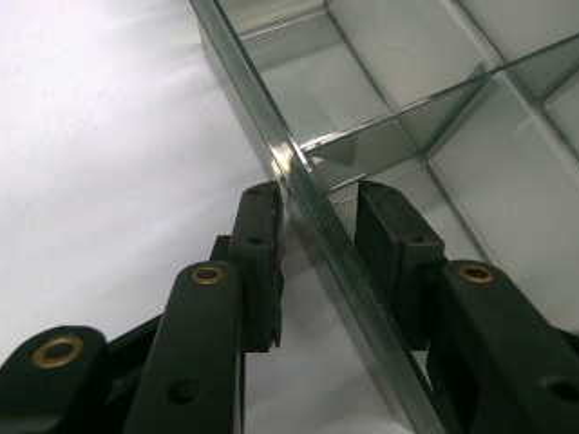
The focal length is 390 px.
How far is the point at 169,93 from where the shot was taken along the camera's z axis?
123 mm

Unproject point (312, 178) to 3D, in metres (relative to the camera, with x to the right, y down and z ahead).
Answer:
(0.004, -0.007, 0.069)

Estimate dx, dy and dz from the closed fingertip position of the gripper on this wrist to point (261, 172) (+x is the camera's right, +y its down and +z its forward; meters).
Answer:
(-0.020, -0.020, 0.005)

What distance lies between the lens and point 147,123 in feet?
0.39

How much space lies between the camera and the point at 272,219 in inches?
3.14

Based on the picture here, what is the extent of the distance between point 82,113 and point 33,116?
14 millimetres

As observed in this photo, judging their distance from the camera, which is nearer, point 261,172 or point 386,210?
point 386,210

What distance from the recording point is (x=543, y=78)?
0.11 metres

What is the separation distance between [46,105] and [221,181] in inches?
2.33

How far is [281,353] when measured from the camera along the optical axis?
102 mm

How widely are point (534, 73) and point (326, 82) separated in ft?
0.19

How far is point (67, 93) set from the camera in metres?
0.12

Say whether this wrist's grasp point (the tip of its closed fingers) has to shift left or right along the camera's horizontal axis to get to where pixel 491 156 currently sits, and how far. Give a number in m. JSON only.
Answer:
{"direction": "right", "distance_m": 0.038}

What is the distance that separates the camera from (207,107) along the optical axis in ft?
0.40

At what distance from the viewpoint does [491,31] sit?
5.40 inches

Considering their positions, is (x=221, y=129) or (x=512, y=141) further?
(x=221, y=129)

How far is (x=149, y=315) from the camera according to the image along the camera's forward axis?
4.02 inches

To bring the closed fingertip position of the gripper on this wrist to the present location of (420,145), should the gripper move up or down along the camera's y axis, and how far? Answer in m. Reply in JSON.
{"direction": "up", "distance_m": 0.027}

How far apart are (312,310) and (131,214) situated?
0.06 meters

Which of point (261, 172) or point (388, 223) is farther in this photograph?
point (261, 172)

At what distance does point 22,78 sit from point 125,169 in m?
0.05

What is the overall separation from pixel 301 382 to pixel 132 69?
0.352ft

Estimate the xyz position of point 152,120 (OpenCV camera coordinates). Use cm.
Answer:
(-4.2, -3.0, 12.0)

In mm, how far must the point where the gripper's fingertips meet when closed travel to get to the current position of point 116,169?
65

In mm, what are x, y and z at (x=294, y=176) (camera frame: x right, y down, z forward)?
(1, -8, 73)
